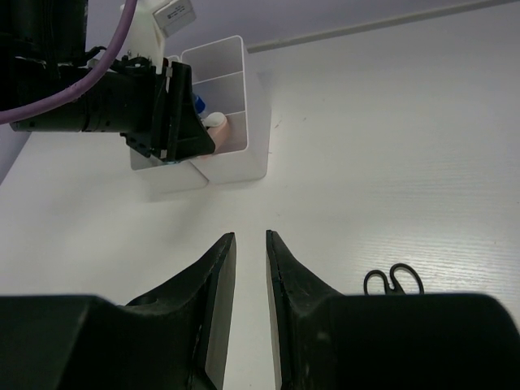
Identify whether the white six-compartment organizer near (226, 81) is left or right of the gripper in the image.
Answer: Left.
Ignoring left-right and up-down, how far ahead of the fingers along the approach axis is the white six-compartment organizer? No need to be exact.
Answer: About 320 millimeters.
